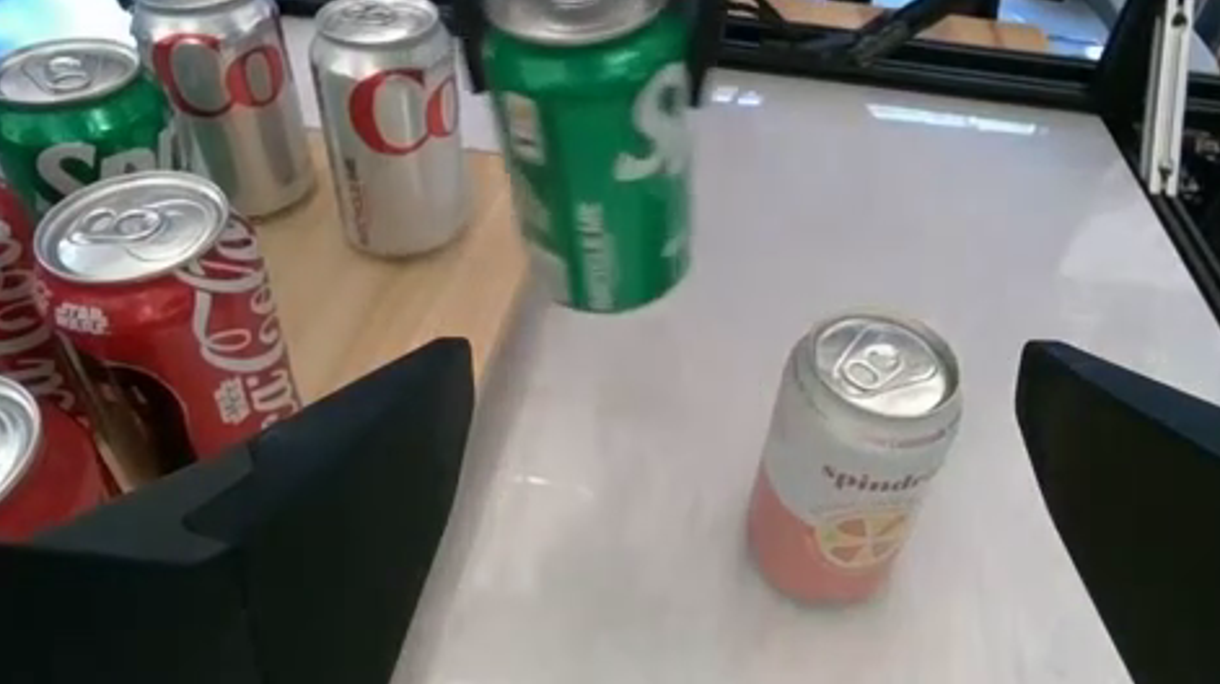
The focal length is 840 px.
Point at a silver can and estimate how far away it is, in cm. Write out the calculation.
Location: (384, 45)
Edges: (324, 128), (456, 118)
Apparent size = √((456 − 324)² + (128 − 118)²) = 132 px
Real size ≈ 5.9 cm
Distance = focal length × real size ÷ apparent size = 840 × 5.9 ÷ 132 = 37.5 cm
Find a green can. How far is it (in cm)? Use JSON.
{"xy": [586, 45], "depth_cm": 23.5}
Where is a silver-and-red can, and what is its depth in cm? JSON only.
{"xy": [148, 252], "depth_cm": 24.5}
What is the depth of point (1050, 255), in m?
0.55
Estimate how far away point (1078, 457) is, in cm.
9.1
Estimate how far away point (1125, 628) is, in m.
0.08
